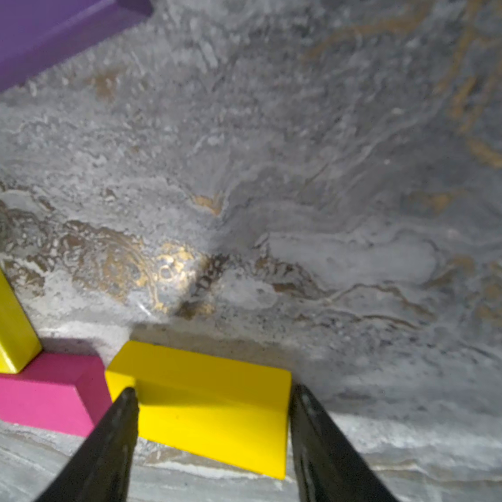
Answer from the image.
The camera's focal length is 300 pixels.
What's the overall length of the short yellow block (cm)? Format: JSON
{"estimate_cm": 6.2}
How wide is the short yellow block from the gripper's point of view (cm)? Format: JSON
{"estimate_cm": 3.3}
